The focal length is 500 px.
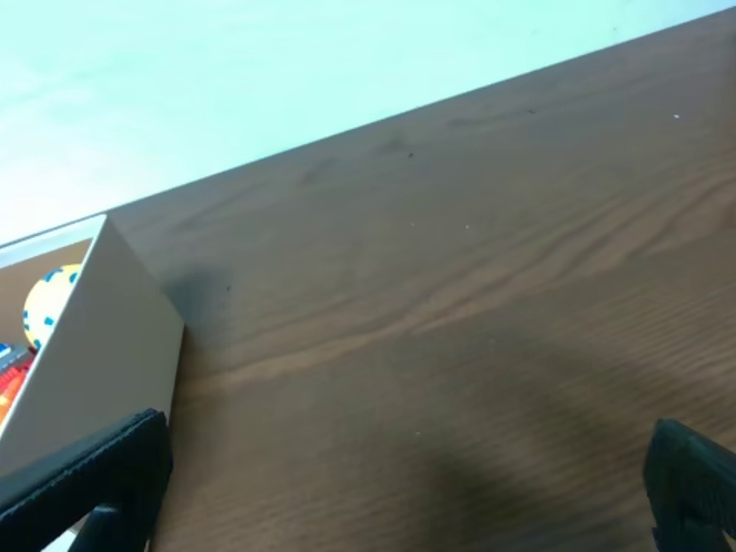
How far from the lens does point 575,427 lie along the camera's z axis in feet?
0.771

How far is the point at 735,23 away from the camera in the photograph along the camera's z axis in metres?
0.526

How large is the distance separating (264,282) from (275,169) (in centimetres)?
20.1

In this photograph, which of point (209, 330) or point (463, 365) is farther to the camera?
point (209, 330)

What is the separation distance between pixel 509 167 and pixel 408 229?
4.34 inches

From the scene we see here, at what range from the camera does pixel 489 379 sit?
270 mm

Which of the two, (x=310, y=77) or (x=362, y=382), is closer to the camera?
(x=362, y=382)

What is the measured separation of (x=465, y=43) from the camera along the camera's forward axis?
54.2 centimetres

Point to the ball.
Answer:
[49,301]

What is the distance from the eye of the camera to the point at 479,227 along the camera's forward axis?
37.5cm

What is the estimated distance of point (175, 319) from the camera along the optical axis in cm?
37.5

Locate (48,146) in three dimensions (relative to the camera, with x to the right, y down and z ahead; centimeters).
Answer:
(-33.8, -13.7, 54.5)

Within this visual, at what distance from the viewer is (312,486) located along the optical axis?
25.4cm

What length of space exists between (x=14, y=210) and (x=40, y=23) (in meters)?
0.214

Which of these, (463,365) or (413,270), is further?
(413,270)

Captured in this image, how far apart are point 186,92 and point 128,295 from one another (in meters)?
0.295

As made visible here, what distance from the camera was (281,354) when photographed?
0.332 meters

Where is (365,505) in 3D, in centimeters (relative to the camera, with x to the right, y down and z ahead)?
(-0.1, 11.0, 23.8)
